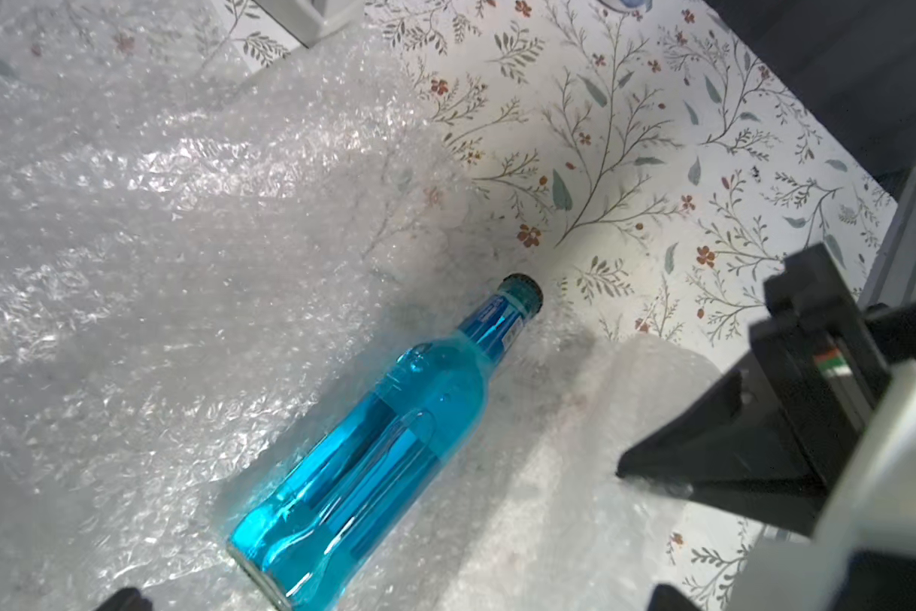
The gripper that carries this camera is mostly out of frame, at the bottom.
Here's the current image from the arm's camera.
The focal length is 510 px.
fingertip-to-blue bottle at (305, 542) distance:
5.0 in
